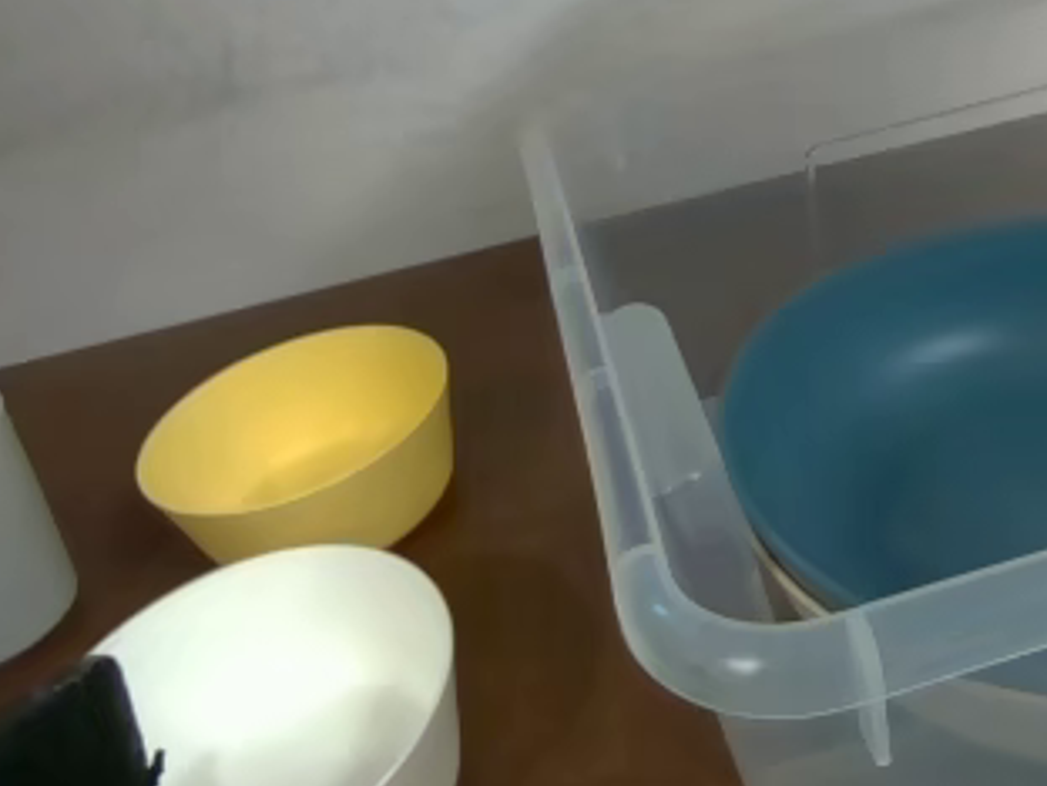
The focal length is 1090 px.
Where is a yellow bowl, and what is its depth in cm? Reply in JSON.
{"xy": [303, 451], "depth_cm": 44.7}
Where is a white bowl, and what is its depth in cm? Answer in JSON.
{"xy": [286, 660], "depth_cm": 33.9}
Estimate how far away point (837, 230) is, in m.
0.415
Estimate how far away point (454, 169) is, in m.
0.616
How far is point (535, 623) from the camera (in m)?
0.358
